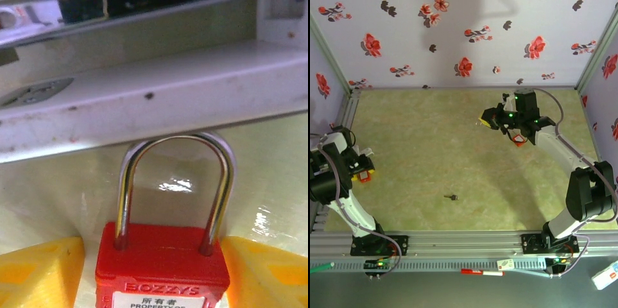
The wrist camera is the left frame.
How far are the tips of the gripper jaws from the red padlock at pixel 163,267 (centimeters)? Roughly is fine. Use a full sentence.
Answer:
The separation between the fingertips and the red padlock at pixel 163,267 measures 2 cm.
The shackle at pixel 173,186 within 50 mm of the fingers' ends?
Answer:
Yep
